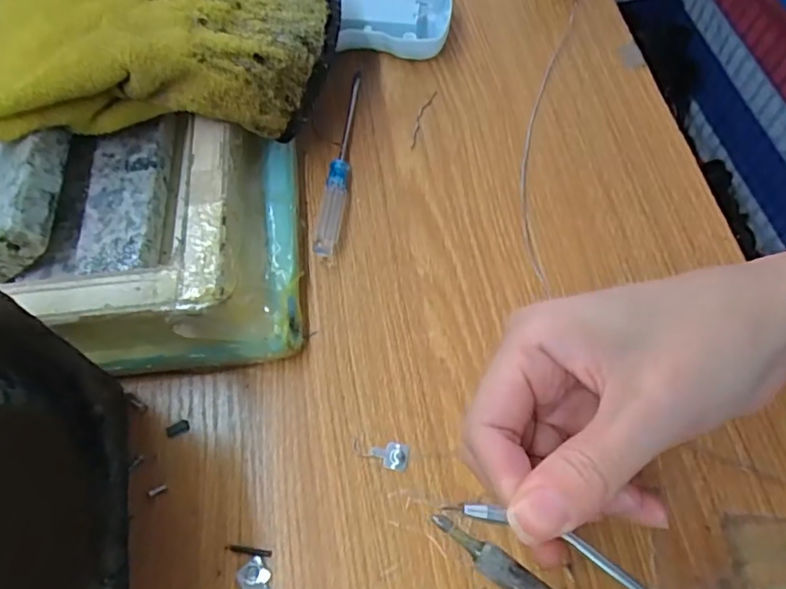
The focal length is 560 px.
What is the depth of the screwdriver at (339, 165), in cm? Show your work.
Edges: (360, 72), (319, 256)
Physical size across the view ≈ 9.5 cm
Apparent size = sqrt((360 - 319)^2 + (256 - 72)^2) = 189 px
Depth = focal length * physical size / apparent size = 560 * 9.5 / 189 = 28.1 cm
